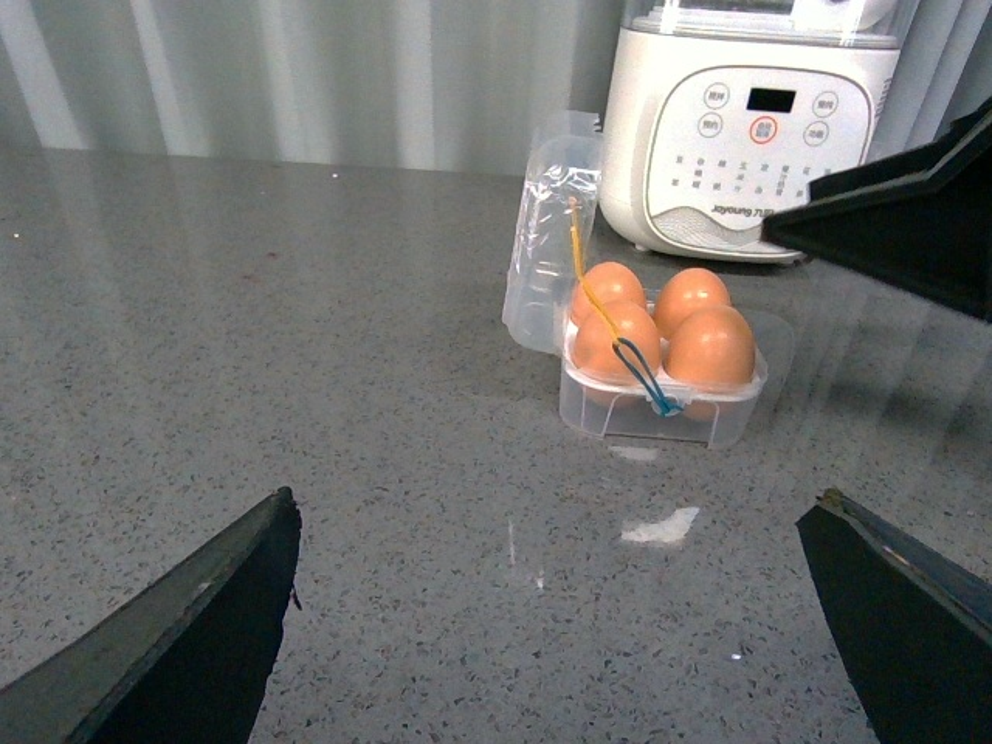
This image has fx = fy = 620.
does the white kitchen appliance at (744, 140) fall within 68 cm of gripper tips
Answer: yes
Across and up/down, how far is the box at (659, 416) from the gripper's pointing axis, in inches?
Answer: right: 2.8 in, down: 3.8 in
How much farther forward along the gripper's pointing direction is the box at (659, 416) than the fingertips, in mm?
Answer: about 176 mm
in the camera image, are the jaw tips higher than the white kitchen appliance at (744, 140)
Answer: no
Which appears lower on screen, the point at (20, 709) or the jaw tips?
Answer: the point at (20, 709)
